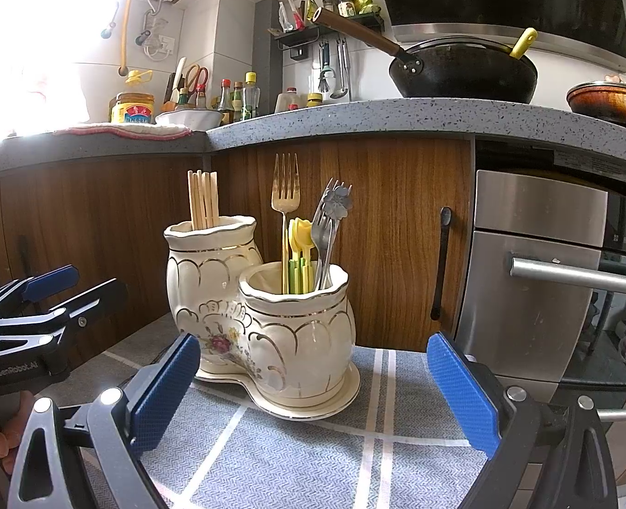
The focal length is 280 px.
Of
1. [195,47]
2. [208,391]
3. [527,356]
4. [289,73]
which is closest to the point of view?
[208,391]

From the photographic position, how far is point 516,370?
0.317 m

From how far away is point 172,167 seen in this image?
1.519 ft

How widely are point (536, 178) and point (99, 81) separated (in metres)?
1.198

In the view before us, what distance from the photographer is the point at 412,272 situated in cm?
37.6

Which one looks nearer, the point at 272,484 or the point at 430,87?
the point at 272,484

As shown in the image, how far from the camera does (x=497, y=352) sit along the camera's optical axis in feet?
1.085

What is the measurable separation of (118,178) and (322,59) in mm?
823

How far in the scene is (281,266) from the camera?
0.795 ft

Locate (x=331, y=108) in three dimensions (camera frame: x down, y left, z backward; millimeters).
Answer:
(-199, -25, -350)

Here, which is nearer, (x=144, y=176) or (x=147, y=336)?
(x=147, y=336)

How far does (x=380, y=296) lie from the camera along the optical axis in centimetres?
40.9

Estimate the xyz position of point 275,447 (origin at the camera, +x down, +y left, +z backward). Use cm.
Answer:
(14.9, 2.9, -18.0)

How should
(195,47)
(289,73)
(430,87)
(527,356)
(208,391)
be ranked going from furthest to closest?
(289,73) → (195,47) → (430,87) → (527,356) → (208,391)

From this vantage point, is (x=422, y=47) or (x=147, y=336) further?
(x=422, y=47)

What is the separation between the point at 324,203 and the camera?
0.240 m

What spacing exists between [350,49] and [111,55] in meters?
0.889

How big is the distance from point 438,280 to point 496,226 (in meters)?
0.104

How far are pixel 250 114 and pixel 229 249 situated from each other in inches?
27.25

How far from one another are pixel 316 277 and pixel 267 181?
28.6 cm

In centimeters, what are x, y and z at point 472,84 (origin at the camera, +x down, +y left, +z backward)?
(-32.4, -30.4, -40.4)

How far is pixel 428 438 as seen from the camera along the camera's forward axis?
17.7cm

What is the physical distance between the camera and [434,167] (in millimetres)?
329
